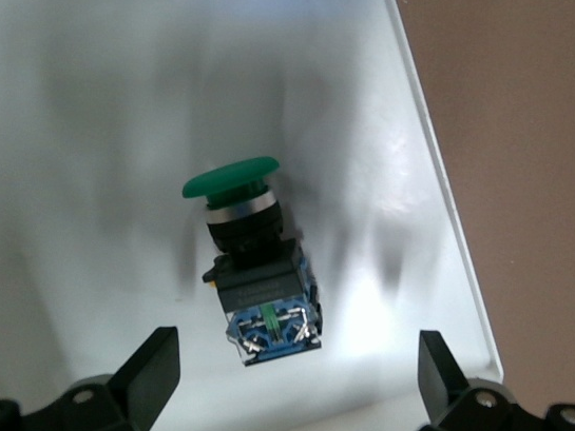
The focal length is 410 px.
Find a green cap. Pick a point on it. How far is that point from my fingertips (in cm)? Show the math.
Where the fingertips would meet: at (302, 339), depth ≈ 16.4 cm
Green cap: at (234, 183), depth ≈ 15.3 cm
Ahead = object depth − fingertip depth = 15.3 − 16.4 = -1.1 cm
Right of the fingertips ≈ -2.5 cm
Down from the fingertips ≈ -6.3 cm
Total distance = √(ahead² + right² + down²) = √((-1.1)² + (-2.5)² + (-6.3)²) = 6.9 cm
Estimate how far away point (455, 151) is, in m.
0.253
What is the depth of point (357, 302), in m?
0.197
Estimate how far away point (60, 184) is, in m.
0.192
